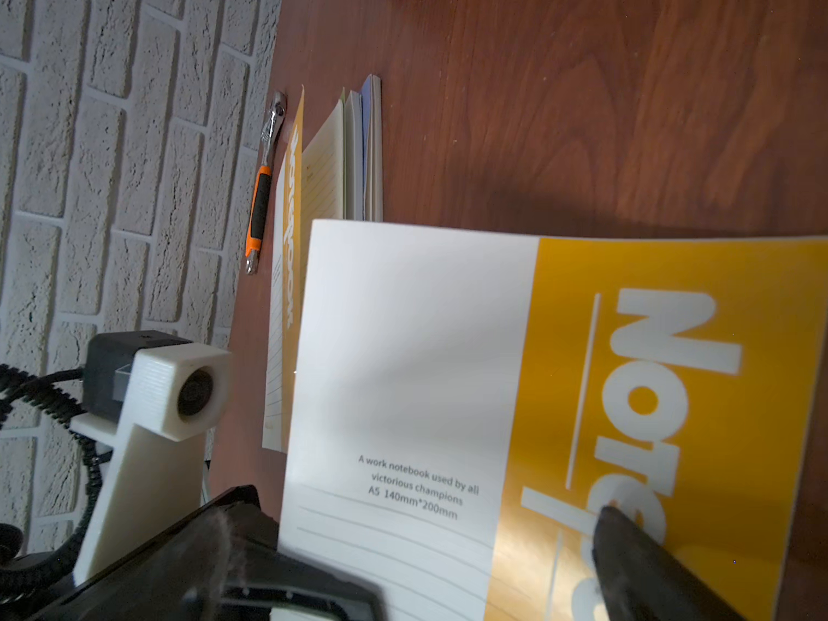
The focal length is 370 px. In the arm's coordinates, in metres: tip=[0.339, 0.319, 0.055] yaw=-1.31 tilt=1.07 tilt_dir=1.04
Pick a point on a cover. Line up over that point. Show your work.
Cover: at (415, 352)
Spot straight below the gripper: (493, 512)
Error right in the image ≈ -0.014 m
Error up in the image ≈ 0.045 m
Image right, in the arm's axes = (cos(yaw), sin(yaw)) = (cos(-1.31), sin(-1.31)) = (0.258, -0.966)
Image up, in the arm's axes = (-sin(yaw), cos(yaw)) = (0.966, 0.258)
Move = error right * image right + error up * image up = -0.014 * (0.258, -0.966) + 0.045 * (0.966, 0.258) = (0.040, 0.025) m
Goal = tip + move = (0.339, 0.319) + (0.040, 0.025) = (0.379, 0.344) m
Length of the move = sqrt(0.040^2 + 0.025^2) = 0.047 m
Lined up to begin with (within 0.02 m)? 0.047 >= 0.02, so no
